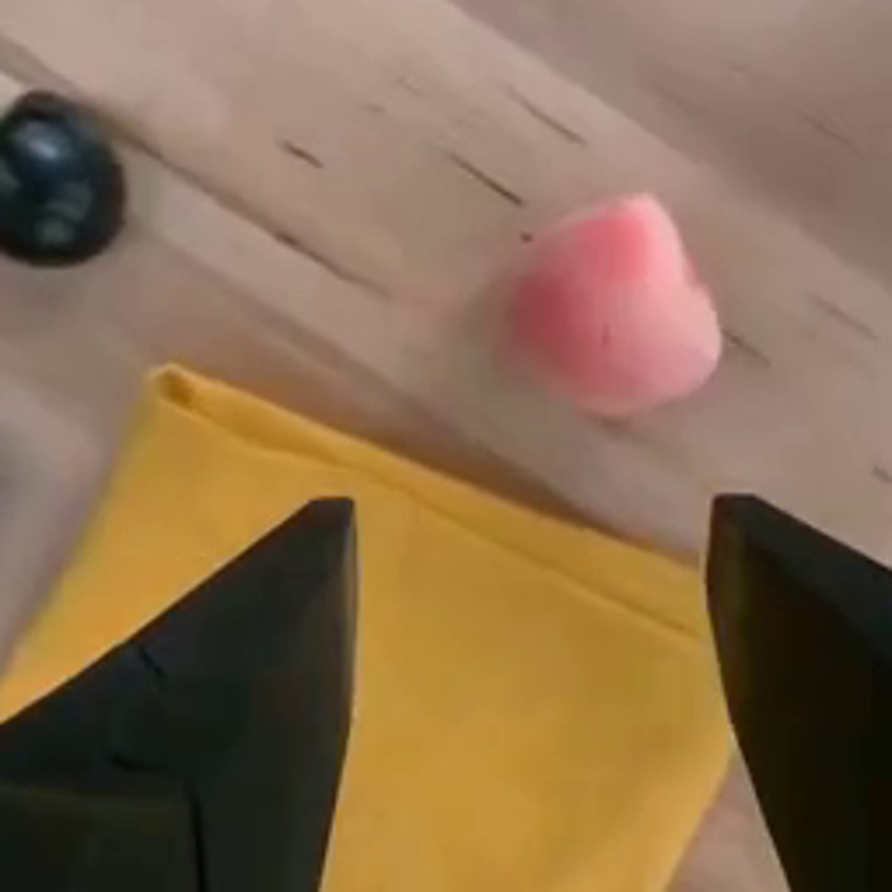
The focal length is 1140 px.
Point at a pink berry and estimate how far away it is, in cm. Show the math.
Position in the image: (620, 302)
Edges: (567, 215), (640, 412)
Apparent size = √((640 − 567)² + (412 − 215)²) = 210 px
Real size ≈ 3.1 cm
Distance = focal length × real size ÷ apparent size = 1140 × 3.1 ÷ 210 = 16.8 cm
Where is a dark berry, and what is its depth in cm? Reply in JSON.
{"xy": [40, 180], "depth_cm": 16.4}
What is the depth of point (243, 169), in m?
0.18
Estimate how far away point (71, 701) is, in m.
0.07
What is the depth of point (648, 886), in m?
0.20
